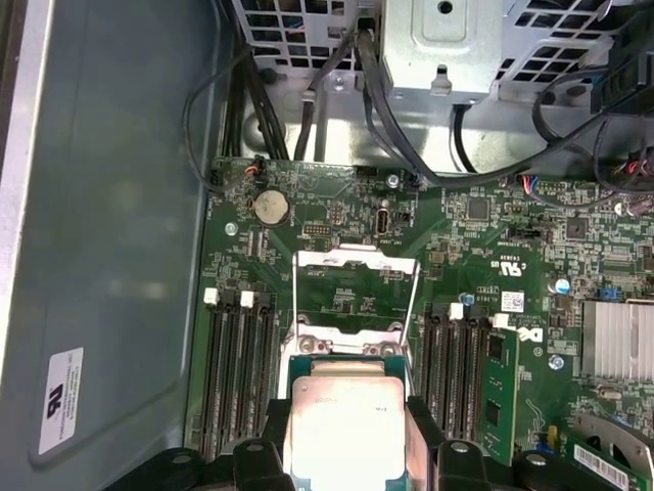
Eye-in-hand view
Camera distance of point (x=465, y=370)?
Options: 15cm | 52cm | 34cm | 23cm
23cm
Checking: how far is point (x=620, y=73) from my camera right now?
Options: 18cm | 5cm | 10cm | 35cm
18cm
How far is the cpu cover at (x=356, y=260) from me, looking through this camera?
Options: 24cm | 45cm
24cm
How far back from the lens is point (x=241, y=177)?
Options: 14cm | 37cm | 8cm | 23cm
23cm
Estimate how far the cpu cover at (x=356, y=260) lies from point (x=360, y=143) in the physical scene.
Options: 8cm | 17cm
8cm
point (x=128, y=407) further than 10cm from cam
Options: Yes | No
Yes
